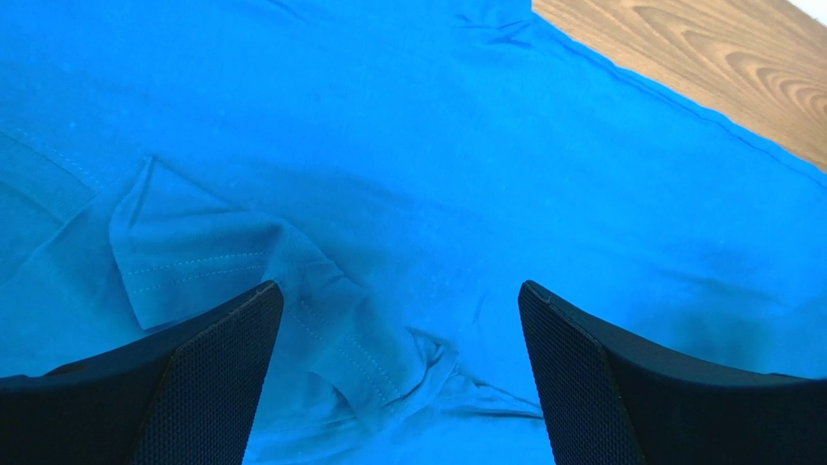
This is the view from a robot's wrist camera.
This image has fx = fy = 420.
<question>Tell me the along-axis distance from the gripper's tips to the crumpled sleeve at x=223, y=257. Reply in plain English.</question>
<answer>In the pointing direction, the distance still to close between the jaws and the crumpled sleeve at x=223, y=257 is 2.8 cm.</answer>
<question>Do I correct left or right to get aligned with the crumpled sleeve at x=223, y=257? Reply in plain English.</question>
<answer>Measured against the claw, the crumpled sleeve at x=223, y=257 lies left.</answer>
